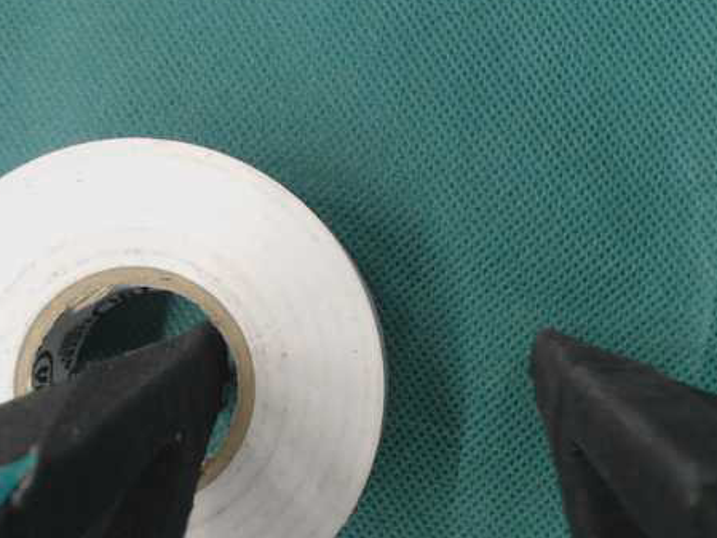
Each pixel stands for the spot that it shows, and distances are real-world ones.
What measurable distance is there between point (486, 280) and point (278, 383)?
0.133 feet

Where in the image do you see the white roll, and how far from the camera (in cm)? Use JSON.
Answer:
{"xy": [316, 367], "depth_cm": 14.8}

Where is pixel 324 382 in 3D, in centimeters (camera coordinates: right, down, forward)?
(-0.5, 1.6, 14.8)

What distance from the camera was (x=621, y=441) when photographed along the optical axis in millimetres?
112

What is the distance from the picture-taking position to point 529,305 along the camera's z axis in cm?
16.8

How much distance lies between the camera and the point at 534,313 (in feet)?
0.549

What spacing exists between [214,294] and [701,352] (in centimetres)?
7.8

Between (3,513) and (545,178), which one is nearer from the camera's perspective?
(3,513)

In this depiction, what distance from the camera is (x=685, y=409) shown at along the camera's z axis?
4.36 inches

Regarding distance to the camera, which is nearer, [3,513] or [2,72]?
[3,513]

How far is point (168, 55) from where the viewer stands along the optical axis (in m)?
0.173

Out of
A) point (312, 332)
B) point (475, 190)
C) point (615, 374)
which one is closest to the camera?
point (615, 374)

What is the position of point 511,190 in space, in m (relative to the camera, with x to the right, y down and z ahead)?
(0.025, -0.013, 0.169)

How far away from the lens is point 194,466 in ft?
0.475

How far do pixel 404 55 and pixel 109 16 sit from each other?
0.049 m

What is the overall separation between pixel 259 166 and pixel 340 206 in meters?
0.015

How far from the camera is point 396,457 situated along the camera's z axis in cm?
16.8

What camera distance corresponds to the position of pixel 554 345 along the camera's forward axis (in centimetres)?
14.8
